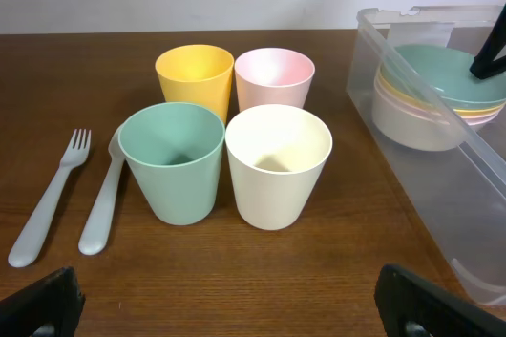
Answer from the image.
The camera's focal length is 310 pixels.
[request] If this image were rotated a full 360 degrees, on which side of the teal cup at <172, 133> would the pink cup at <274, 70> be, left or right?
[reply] right
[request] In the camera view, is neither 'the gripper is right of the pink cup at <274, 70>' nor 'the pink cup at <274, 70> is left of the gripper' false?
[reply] no
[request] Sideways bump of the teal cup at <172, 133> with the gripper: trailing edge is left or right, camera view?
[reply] right
